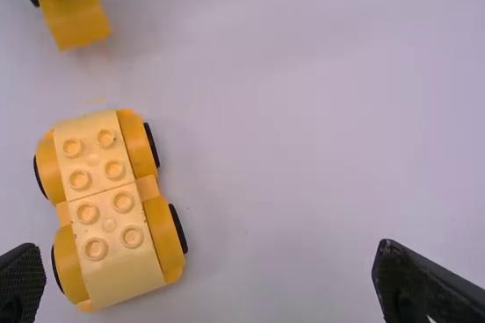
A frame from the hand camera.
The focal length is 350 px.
If the image were flipped so that left becomes right, which side of the black wheel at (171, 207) would the pale yellow block at (93, 161) be on, right or left?
right

If a cursor that belongs on the black wheel sat on the pale yellow block at (93, 161) instead, which way would it be off, left or right?
left

